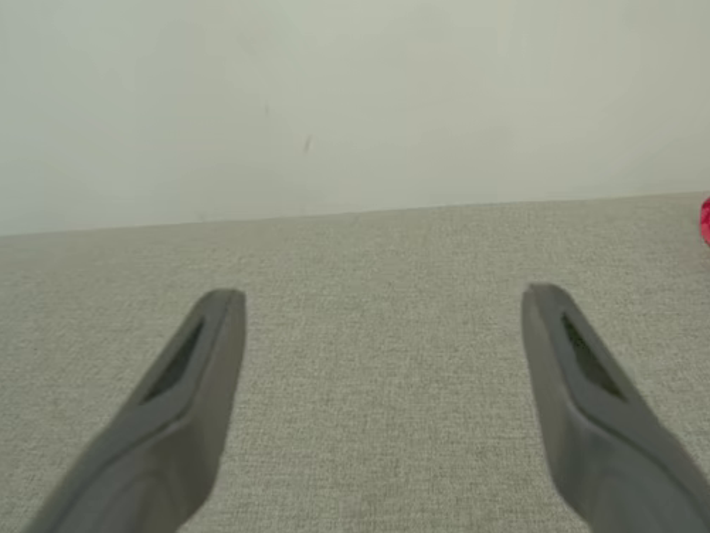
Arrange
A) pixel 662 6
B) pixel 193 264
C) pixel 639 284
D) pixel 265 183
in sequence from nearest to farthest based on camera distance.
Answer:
1. pixel 639 284
2. pixel 193 264
3. pixel 662 6
4. pixel 265 183

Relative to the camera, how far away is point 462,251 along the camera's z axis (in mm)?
411

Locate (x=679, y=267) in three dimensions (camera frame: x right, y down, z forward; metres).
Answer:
(0.177, 0.000, 0.365)

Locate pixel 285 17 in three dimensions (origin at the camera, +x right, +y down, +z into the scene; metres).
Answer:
(-0.061, -0.221, 0.625)

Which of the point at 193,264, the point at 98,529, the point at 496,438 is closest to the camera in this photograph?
the point at 98,529

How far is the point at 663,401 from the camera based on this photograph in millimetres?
273

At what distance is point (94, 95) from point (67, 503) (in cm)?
67.4

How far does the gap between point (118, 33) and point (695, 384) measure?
0.579 metres

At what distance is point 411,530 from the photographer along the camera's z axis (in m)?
0.237

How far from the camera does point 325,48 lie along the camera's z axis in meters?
0.632

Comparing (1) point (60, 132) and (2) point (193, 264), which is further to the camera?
(1) point (60, 132)

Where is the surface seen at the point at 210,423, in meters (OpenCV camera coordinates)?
(-0.018, 0.020, 0.089)

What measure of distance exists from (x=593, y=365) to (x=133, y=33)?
645 millimetres

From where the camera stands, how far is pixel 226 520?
25.2cm

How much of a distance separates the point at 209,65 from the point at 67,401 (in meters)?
0.413

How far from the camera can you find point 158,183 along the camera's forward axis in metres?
0.713

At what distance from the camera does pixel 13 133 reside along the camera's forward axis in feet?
2.329

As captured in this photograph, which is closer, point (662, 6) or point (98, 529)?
point (98, 529)

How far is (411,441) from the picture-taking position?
27.3cm

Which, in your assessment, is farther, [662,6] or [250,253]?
[662,6]

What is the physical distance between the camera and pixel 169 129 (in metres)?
0.686

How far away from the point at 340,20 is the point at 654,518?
0.602 metres

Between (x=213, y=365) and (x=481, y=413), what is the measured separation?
0.205 meters
